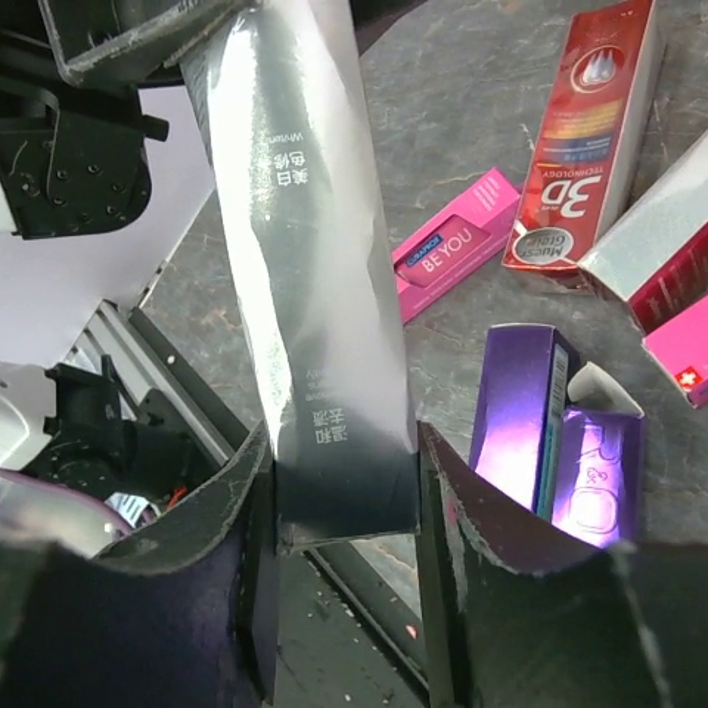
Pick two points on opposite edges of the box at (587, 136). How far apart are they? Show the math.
Actual span ≈ 6.4 cm
Opposite edges: (543, 124), (638, 151)
Span in pixels = √((638 − 543)² + (151 − 124)²) = 99 px
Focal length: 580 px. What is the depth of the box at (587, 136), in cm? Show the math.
Depth = focal length × actual span ÷ span in pixels = 580 × 6.4 ÷ 99 = 37.5 cm
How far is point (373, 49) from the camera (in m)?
0.593
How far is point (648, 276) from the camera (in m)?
0.291
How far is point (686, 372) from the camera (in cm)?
28.9
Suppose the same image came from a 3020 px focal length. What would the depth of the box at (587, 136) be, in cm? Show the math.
Depth = focal length × actual span ÷ span in pixels = 3020 × 6.4 ÷ 99 = 195.2 cm
